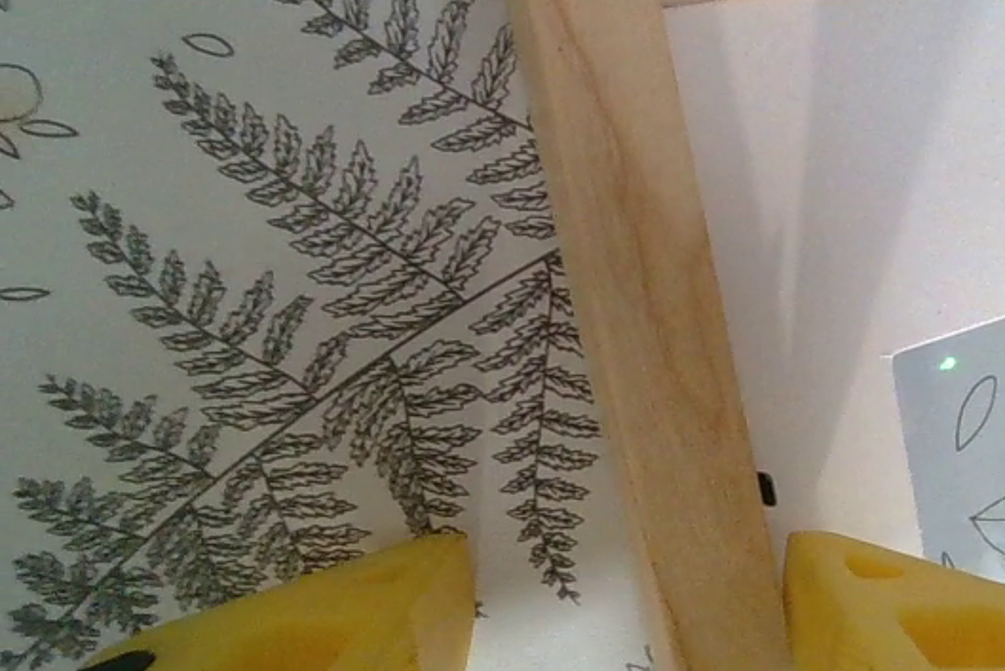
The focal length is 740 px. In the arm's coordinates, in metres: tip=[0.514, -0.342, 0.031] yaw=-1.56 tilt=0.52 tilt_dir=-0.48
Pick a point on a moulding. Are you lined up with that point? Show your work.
Moulding: at (633, 276)
Going straight down, the gripper lands at: (625, 566)
Gap right in the image ≈ -0.001 m
Gap up in the image ≈ 0.037 m
Image right, in the arm's axes = (cos(yaw), sin(yaw)) = (cos(-1.56), sin(-1.56)) = (0.011, -1.000)
Image up, in the arm's axes = (-sin(yaw), cos(yaw)) = (1.000, 0.011)
Move = gap right × image right + gap up × image up = -0.001 × (0.011, -1.000) + 0.037 × (1.000, 0.011) = (0.037, 0.001) m
Goal = tip + move = (0.514, -0.342) + (0.037, 0.001) = (0.551, -0.341) m
Distance to move = √(0.037² + 0.001²) = 0.037 m
Lined up (within 0.02 m)? 0.037 ≥ 0.02, so no
